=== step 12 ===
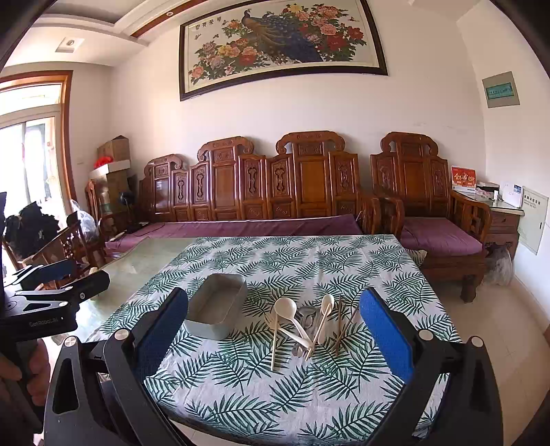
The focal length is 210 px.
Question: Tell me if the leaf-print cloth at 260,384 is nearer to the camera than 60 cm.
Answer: Yes

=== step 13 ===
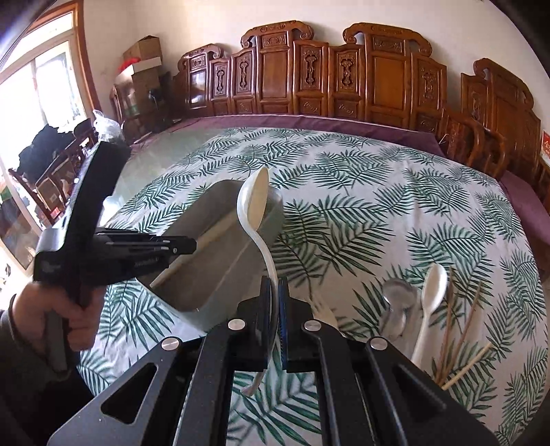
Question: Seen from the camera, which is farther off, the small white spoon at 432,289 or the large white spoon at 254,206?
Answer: The small white spoon, I'd say.

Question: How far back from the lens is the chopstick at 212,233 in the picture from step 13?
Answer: 31.5 cm, roughly.

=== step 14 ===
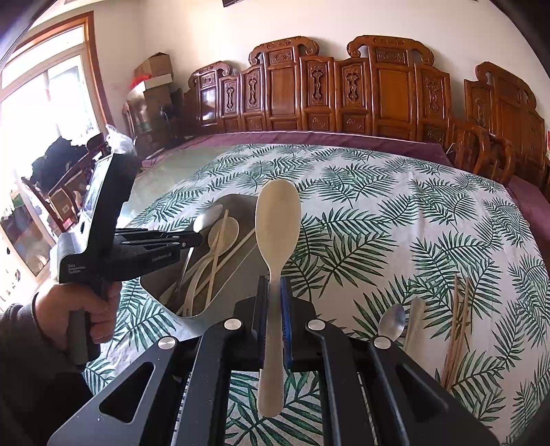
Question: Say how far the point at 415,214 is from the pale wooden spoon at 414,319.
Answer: It's about 20.4 cm.

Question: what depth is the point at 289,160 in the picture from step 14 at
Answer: Around 55.8 cm.

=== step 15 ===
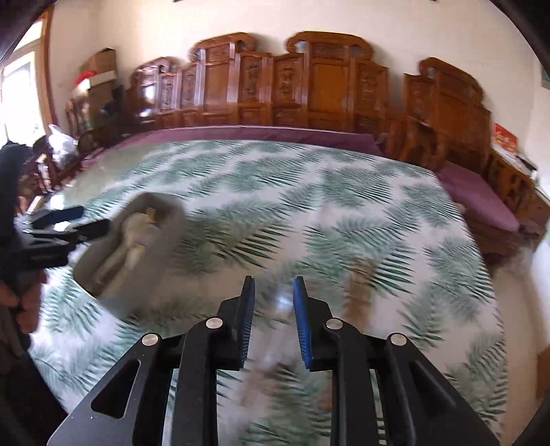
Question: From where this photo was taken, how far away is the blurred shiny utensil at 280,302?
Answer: Estimated at 24.0 cm.

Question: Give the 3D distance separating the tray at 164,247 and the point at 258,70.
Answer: approx 125.6 cm

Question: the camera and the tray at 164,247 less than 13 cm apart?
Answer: No

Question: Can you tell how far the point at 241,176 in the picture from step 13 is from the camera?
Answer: Roughly 43.8 cm from the viewpoint.

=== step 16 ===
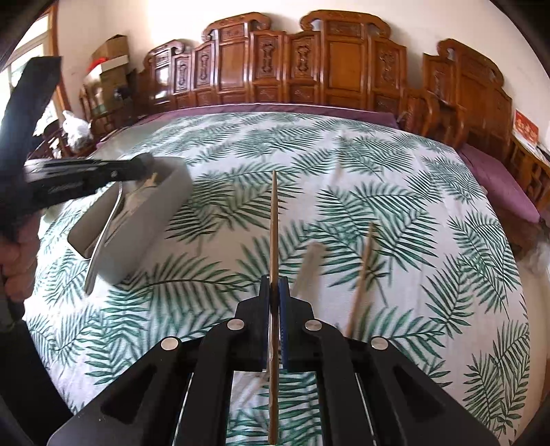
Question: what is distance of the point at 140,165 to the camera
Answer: Somewhere near 16.5 cm.

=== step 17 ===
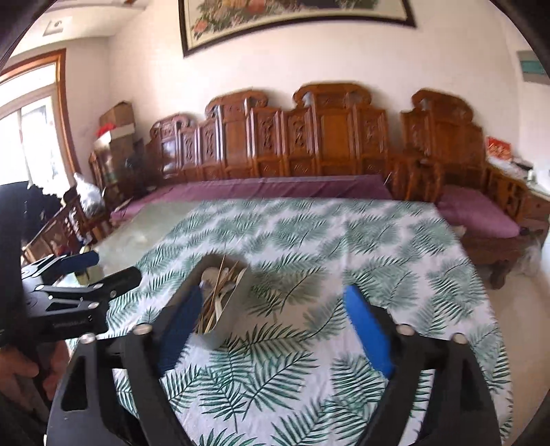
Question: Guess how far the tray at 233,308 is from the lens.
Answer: I'd say 36.3 cm.

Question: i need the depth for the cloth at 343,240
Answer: Roughly 53.8 cm.

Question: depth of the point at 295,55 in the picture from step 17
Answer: Close to 106.2 cm.

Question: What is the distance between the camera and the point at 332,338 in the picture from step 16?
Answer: Approximately 7.0 cm.

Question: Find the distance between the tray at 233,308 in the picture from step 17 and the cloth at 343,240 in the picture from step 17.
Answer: Somewhere around 33.2 cm.

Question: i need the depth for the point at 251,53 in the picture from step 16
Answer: Roughly 96.1 cm from the viewpoint.

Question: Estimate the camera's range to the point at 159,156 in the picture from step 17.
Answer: I'd estimate 170.4 cm.

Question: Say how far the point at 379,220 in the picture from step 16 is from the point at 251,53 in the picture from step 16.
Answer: Just about 133.2 cm.

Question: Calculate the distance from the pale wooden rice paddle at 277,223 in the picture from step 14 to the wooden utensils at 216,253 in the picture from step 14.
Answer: I get 16.8 cm.

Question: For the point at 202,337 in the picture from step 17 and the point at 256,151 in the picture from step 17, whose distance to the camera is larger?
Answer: the point at 256,151 in the picture from step 17

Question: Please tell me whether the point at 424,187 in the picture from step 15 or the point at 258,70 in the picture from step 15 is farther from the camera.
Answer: the point at 258,70 in the picture from step 15

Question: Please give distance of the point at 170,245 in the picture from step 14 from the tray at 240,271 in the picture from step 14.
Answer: 7.8 cm or so.

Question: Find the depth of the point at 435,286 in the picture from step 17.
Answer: Depth: 34.6 cm.

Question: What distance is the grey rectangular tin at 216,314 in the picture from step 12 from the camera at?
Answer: Estimated at 51.6 cm.

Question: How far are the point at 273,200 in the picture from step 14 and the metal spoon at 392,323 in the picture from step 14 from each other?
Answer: About 18.0 cm apart.

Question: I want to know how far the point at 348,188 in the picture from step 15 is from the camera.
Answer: The camera is 42.0 cm from the point at 348,188 in the picture from step 15.

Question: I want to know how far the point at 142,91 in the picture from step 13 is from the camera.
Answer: 127.5 cm.

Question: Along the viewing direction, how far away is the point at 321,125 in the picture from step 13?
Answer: It's 94.6 cm away.

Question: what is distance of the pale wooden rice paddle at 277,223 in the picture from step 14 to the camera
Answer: Looks like 14.3 cm.

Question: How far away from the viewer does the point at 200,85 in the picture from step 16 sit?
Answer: I'd say 117.8 cm.

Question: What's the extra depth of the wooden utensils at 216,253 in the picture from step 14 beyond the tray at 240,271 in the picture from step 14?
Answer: That's about 6.5 cm.

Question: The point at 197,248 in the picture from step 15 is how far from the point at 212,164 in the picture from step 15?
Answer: Approximately 29.5 cm.

